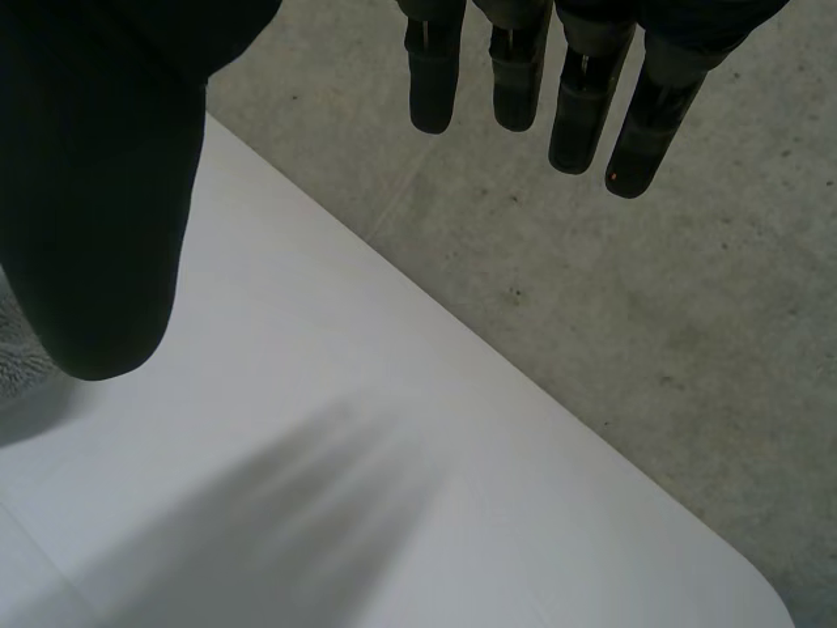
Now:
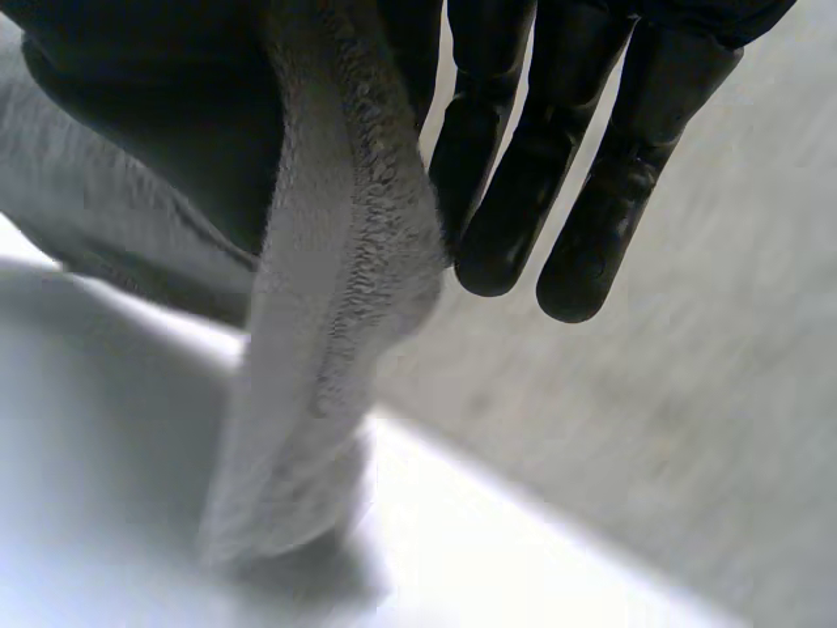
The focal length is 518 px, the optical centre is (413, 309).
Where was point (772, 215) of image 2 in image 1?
out of view
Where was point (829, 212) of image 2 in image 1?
out of view
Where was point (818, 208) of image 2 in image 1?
out of view
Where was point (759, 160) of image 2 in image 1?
out of view
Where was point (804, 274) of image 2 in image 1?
out of view
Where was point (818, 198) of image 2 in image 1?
out of view
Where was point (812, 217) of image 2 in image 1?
out of view
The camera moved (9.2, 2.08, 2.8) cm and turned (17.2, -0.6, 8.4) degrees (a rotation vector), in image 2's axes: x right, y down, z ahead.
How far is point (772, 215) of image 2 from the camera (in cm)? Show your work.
Same point in image 1: out of view, so can't triangulate
Depth ~ 46.3 cm
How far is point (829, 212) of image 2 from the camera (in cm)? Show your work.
Same point in image 1: out of view, so can't triangulate
Depth ~ 45.5 cm
